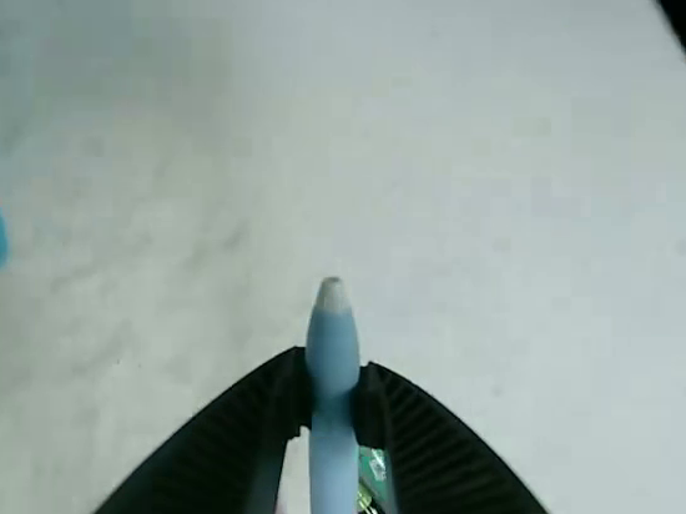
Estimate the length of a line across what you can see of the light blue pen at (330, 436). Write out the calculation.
True size ≈ 1.1 cm
Opposite edges: (309, 436), (354, 436)
Size in the image = 354 - 309 = 45 px
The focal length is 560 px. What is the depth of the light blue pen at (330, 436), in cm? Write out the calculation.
Depth = focal length × true size / size in the image = 560 × 1.1 / 45 = 13.7 cm
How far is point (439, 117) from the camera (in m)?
0.249
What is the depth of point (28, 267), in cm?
20.7
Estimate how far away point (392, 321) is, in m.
0.249
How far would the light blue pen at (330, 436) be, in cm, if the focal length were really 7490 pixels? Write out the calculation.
Depth = focal length × true size / size in the image = 7490 × 1.1 / 45 = 183.1 cm
